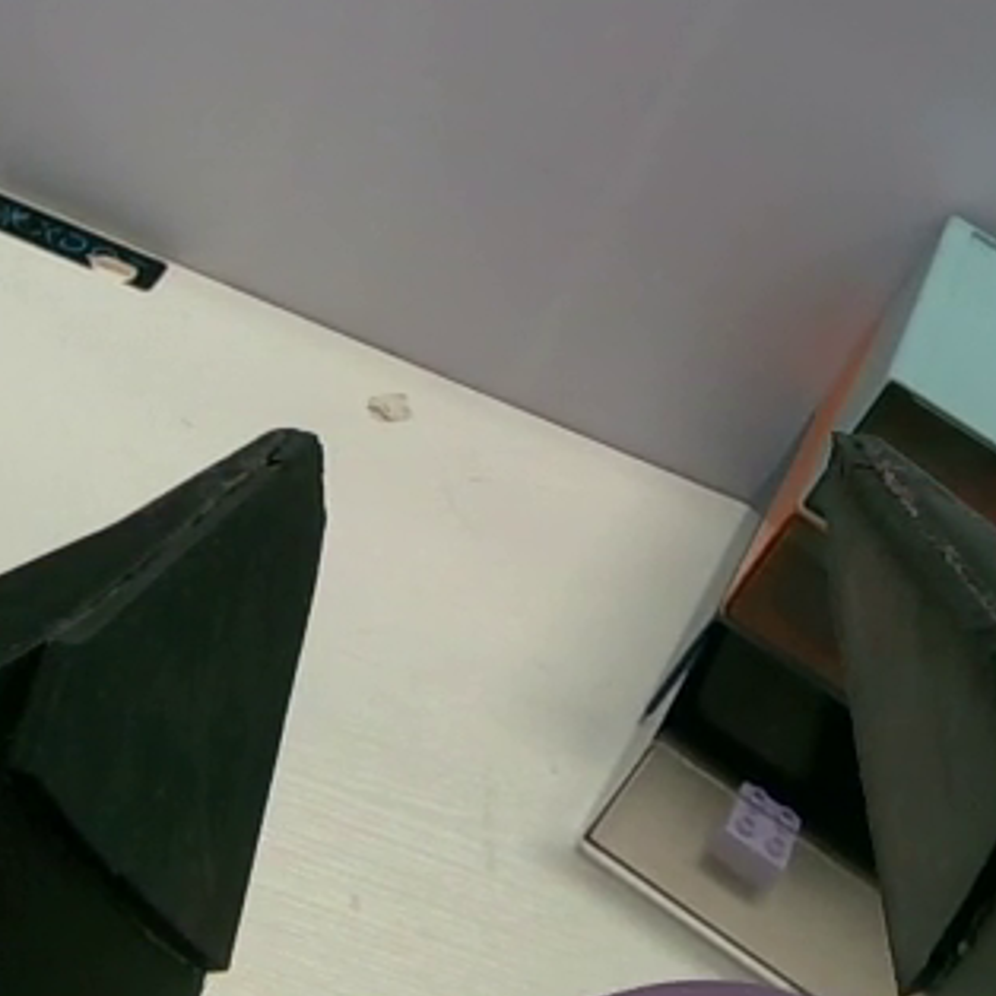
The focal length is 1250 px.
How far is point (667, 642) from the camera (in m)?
0.68
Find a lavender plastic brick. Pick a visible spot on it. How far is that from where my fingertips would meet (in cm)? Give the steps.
Where the fingertips would meet: pixel (568, 460), depth ≈ 14.9 cm
Lavender plastic brick: pixel (753, 845), depth ≈ 57.1 cm
Forward = object depth − fingertip depth = 57.1 − 14.9 = 42.2 cm
Right of the fingertips ≈ 7.0 cm
Down from the fingertips ≈ 22.5 cm
Straight-line distance = √(forward² + right² + down²) = √(42.2² + 7.0² + 22.5²) = 48.3 cm
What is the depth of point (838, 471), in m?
0.14
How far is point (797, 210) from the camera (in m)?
0.71
